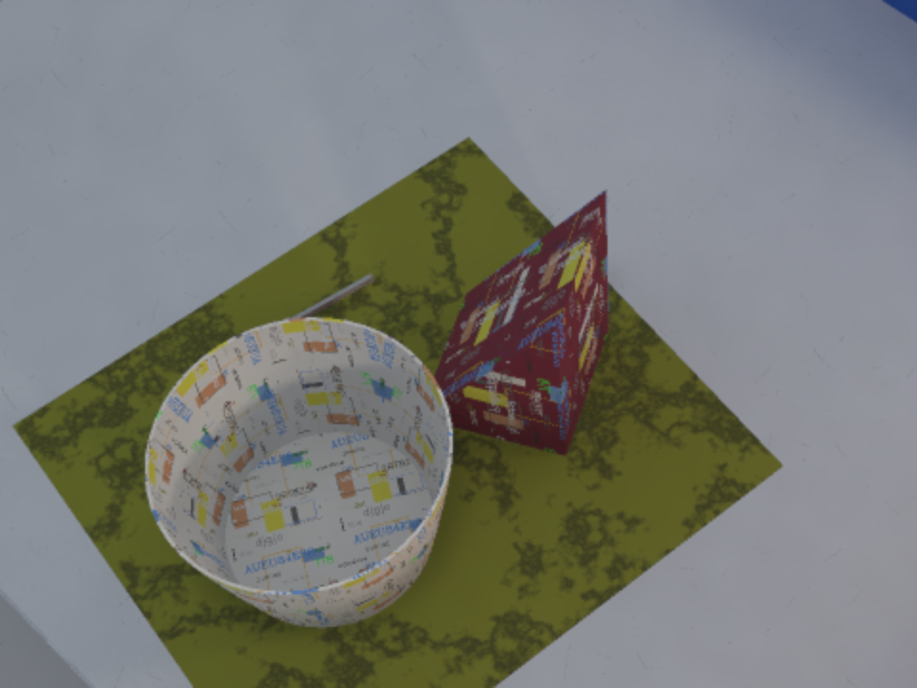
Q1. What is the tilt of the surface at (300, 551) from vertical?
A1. 90 deg

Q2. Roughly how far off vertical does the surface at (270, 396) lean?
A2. 11 deg

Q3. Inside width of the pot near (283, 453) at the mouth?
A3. 17.2 cm

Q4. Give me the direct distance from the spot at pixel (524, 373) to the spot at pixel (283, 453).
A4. 18.8 cm

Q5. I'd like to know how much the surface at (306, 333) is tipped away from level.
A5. 81 deg

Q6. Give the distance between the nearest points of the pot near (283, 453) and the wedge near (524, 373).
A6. 2.5 cm

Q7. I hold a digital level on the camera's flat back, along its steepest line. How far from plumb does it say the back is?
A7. 59 deg

